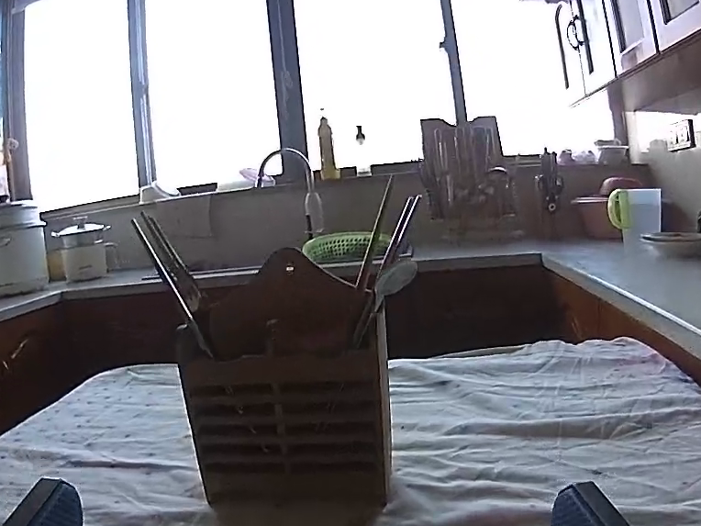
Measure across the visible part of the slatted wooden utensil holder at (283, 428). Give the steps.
Actual size ≈ 14.7 cm
Opposite edges: (190, 425), (389, 408)
Size in the image = sqrt((389 - 190)^2 + (425 - 408)^2) = 200 px
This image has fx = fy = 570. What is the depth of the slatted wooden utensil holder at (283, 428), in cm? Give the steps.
Distance = focal length * actual size / size in the image = 570 * 14.7 / 200 = 41.9 cm
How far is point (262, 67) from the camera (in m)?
2.129
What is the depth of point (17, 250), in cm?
163.0
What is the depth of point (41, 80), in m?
2.291
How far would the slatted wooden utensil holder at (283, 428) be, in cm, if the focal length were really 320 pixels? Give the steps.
Distance = focal length * actual size / size in the image = 320 * 14.7 / 200 = 23.5 cm
